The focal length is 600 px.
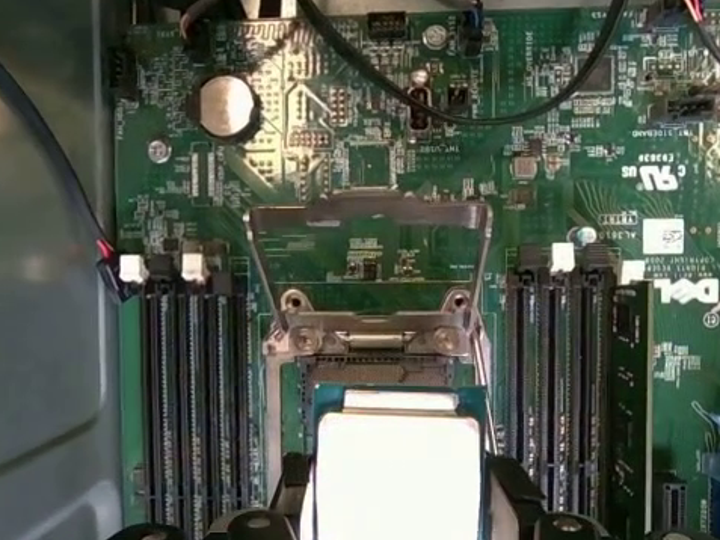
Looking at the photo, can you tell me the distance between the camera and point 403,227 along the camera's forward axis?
202 mm

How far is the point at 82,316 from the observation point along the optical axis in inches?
7.44

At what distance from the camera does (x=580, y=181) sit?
0.653 ft

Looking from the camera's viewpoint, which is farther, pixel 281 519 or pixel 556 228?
pixel 556 228

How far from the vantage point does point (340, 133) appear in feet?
0.67

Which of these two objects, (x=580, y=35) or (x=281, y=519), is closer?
(x=281, y=519)

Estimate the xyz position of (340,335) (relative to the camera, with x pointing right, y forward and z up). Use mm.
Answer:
(-7, 198, -22)

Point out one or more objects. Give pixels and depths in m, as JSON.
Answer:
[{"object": "socket", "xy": [379, 371], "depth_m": 0.197}, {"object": "motherboard", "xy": [325, 124], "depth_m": 0.204}]

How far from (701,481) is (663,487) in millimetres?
20

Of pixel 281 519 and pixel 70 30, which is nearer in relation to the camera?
pixel 281 519

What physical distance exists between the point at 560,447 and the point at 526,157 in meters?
0.10

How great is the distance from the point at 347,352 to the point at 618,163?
0.358ft

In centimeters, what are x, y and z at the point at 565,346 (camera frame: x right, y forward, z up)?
(6.8, 19.6, -2.5)

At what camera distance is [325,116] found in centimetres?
20.4

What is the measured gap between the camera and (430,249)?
0.662 ft

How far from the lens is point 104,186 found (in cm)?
20.3

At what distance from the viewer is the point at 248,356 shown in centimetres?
20.4

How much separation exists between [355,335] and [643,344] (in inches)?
3.44
